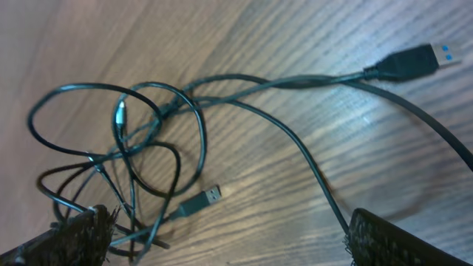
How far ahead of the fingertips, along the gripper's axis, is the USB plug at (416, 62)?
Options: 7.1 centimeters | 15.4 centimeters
7.1 centimeters
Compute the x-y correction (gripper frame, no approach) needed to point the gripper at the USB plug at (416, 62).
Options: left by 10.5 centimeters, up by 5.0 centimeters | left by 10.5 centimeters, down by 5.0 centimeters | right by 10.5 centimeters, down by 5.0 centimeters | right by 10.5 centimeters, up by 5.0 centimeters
right by 10.5 centimeters, up by 5.0 centimeters
